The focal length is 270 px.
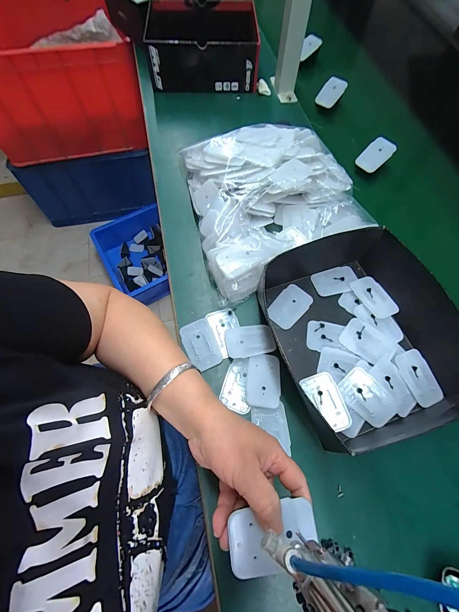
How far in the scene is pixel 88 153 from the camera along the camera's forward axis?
102.5 cm

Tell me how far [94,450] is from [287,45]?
71.4cm

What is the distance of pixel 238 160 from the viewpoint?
0.421m

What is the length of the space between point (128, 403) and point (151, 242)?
1112mm

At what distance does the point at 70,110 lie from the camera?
35.03 inches

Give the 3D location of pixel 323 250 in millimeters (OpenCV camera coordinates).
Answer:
(130, -77, 372)

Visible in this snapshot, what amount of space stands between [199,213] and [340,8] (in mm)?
1257

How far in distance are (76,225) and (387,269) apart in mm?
1409

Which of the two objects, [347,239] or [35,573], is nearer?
[35,573]

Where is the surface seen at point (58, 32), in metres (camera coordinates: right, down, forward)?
(-0.625, -1.000, 0.982)

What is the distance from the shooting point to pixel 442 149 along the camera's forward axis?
0.821 meters

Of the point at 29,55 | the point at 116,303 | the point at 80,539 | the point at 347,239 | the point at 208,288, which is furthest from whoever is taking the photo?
the point at 29,55

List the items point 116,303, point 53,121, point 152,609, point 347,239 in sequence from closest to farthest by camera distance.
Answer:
1. point 152,609
2. point 116,303
3. point 347,239
4. point 53,121

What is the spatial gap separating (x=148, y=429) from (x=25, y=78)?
3.564ft

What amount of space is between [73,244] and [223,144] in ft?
3.870

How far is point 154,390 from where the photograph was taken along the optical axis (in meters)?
0.264

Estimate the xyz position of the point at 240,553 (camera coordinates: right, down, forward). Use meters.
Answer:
(0.008, 0.187, 0.204)

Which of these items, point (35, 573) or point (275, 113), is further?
point (275, 113)

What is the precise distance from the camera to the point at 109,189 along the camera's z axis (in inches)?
46.76

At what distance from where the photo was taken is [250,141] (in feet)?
1.405

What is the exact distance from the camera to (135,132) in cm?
98.6

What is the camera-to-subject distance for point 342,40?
1.087m

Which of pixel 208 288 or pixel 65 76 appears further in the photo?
pixel 65 76
